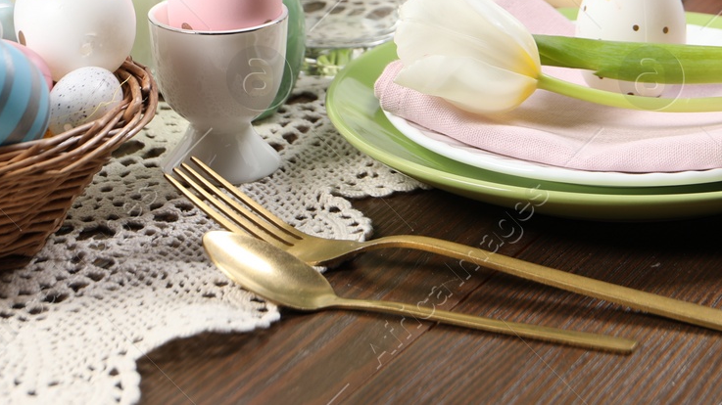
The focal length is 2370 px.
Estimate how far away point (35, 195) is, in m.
0.786
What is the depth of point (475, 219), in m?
0.843
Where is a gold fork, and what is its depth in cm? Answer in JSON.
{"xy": [324, 252], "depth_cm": 81.3}
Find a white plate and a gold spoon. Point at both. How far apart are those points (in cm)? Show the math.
White plate: pixel (635, 180), depth: about 82.2 cm
Gold spoon: pixel (318, 294), depth: about 79.0 cm
Gap in the image plane: about 11.3 cm
Depth gap = 82.2 - 79.0 = 3.2 cm
Straight-line distance = sqrt(gap in the image plane^2 + depth gap^2) = sqrt(11.3^2 + 3.2^2) = 11.7 cm
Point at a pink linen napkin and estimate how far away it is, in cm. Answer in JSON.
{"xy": [619, 130], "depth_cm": 86.7}
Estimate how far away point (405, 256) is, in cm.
82.2
